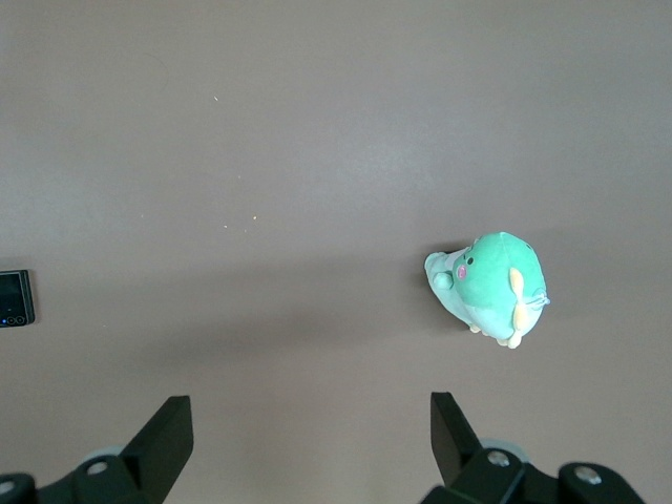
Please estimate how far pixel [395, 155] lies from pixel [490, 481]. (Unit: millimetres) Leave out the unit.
532
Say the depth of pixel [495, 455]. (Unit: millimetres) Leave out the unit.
106
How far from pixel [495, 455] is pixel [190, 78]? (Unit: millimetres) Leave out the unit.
611
